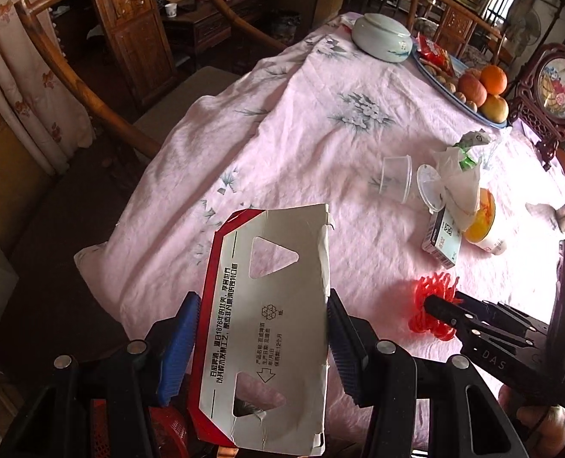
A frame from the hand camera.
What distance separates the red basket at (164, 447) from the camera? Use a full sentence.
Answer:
The camera sees the red basket at (164, 447) at a depth of 12.5 in.
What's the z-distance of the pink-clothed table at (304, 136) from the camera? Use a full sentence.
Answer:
Measured from the camera, the pink-clothed table at (304, 136) is 12.2 in away.
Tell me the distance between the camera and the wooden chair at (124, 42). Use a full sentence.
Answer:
The z-distance from the camera to the wooden chair at (124, 42) is 18.1 in.
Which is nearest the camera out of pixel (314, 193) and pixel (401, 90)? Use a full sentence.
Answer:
Weighing pixel (314, 193) against pixel (401, 90) for camera distance, the nearer is pixel (314, 193).
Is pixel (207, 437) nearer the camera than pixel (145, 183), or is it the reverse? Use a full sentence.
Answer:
Of pixel (207, 437) and pixel (145, 183), the shallower in depth is pixel (207, 437).
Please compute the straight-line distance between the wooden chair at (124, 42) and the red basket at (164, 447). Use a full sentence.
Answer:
The straight-line distance between the wooden chair at (124, 42) and the red basket at (164, 447) is 36.1 in.
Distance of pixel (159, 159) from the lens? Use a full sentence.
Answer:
The z-distance from the camera to pixel (159, 159) is 10.0 in.
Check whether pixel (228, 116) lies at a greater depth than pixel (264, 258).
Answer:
Yes
